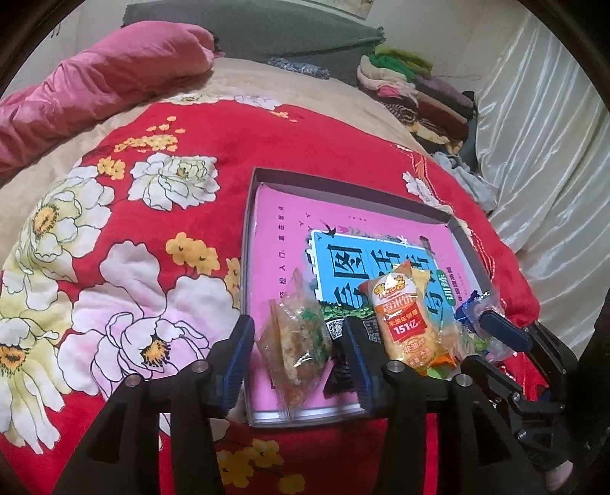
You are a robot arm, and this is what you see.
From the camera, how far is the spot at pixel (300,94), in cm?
That's 66.2 cm.
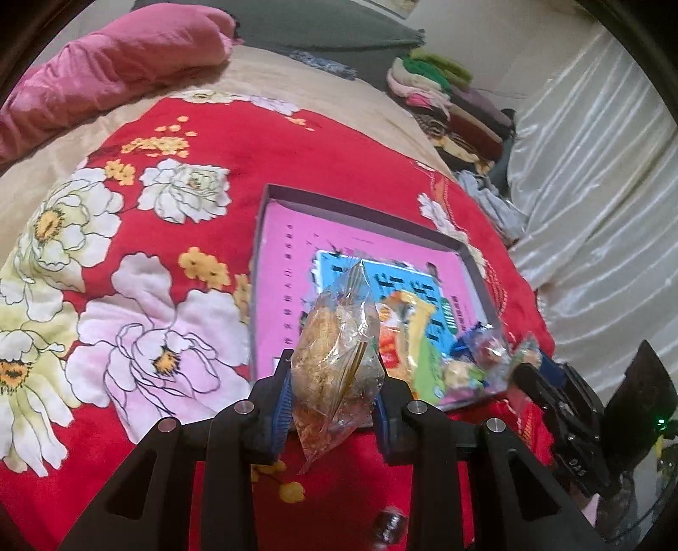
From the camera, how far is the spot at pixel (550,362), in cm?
That's 16.0 cm.
